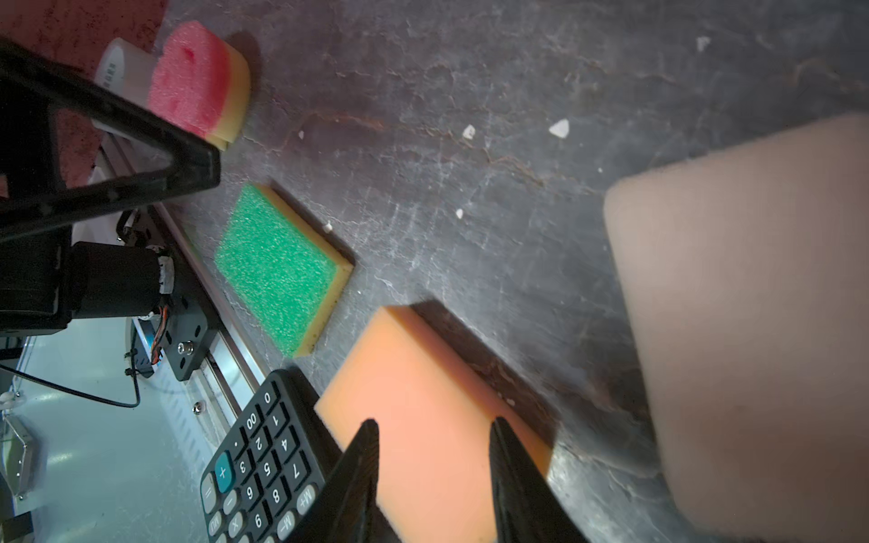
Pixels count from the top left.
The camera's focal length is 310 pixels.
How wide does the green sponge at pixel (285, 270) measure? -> Roughly 2.9 inches.
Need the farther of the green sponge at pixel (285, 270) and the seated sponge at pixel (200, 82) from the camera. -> The seated sponge.
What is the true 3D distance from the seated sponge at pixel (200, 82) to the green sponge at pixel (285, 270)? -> Roughly 6.9 inches.
